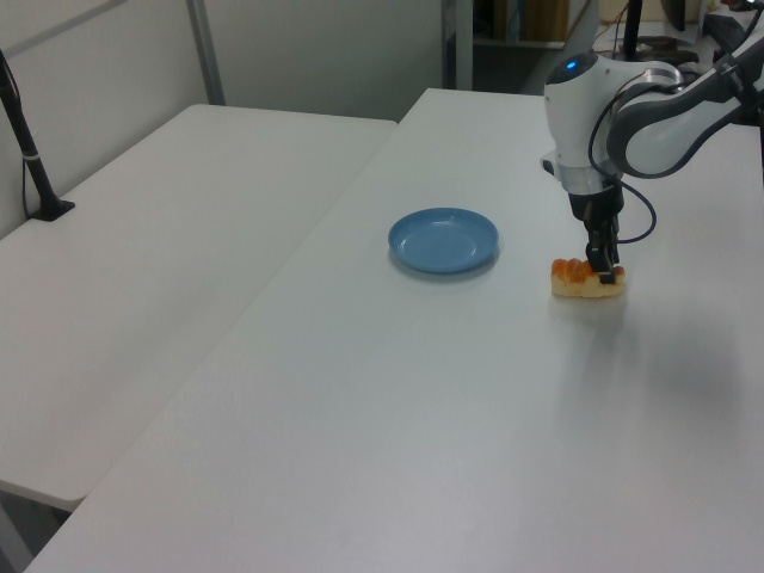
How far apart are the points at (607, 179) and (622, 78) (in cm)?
14.0
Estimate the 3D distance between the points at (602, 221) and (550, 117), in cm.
17.8
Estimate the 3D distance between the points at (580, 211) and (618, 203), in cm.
5.4
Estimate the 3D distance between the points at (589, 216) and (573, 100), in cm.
18.7
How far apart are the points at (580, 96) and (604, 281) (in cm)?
31.5
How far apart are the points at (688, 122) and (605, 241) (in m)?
0.27
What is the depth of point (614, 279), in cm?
112.4
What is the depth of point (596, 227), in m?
1.06
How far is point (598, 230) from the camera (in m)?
1.06
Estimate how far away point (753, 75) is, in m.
0.81
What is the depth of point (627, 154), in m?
0.88
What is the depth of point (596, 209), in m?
1.04
